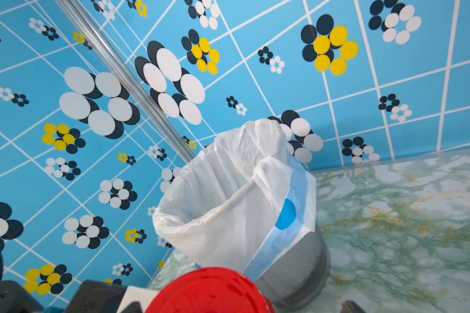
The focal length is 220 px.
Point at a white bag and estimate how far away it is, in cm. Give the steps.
Position in the image: (235, 211)
Edges: (184, 253), (294, 158)
Span in the image = sqrt((294 - 184)^2 + (253 - 158)^2) = 145 px
True span ≈ 18.5 cm
Depth = focal length * true span / span in the image = 220 * 18.5 / 145 = 28.1 cm
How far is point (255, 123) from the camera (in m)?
0.387
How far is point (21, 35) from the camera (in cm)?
59.6
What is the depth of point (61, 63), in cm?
65.5
